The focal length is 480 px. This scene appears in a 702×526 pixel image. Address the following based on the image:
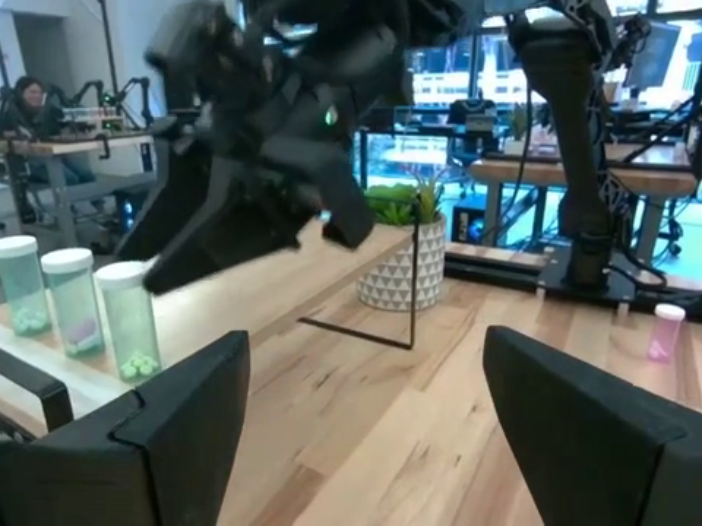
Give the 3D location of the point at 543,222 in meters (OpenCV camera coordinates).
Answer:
(1.133, -0.238, 2.874)

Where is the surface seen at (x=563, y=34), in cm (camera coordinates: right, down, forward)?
(20.8, -22.5, 47.8)

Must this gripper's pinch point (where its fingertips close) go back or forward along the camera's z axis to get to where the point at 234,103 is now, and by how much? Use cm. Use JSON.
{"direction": "forward", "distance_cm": 12.4}

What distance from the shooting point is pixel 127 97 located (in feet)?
12.378

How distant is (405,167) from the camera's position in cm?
411.3

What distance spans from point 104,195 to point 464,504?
133.14 inches

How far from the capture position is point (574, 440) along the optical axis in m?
0.076

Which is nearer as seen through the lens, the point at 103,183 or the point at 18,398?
the point at 18,398

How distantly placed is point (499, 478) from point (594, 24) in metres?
0.422

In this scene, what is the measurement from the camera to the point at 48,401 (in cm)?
18.8

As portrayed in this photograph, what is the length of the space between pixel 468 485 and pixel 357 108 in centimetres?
30.0

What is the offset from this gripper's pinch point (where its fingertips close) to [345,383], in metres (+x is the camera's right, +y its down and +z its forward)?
(-0.010, 0.110, 0.400)

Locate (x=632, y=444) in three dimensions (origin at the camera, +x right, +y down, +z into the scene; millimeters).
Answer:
(37, 24, 64)

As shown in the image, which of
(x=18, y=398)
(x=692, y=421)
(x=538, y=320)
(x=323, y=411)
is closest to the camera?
(x=692, y=421)

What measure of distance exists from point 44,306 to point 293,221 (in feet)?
0.632

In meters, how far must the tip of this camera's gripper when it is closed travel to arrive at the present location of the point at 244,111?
0.172

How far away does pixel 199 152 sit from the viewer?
277 millimetres

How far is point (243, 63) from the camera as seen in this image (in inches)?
8.63

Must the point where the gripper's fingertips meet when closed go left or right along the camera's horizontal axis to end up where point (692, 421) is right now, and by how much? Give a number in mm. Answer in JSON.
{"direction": "right", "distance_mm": 42}

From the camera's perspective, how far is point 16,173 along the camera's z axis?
3.247m

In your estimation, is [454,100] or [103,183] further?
[454,100]

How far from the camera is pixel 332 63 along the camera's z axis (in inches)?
10.29

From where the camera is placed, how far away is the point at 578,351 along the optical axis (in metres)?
0.580

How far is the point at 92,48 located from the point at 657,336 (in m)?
4.859

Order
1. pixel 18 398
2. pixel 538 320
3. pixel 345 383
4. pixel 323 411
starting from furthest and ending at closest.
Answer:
pixel 538 320
pixel 345 383
pixel 323 411
pixel 18 398

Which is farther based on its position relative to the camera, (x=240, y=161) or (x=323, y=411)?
(x=323, y=411)

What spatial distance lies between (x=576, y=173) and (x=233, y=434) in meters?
0.627
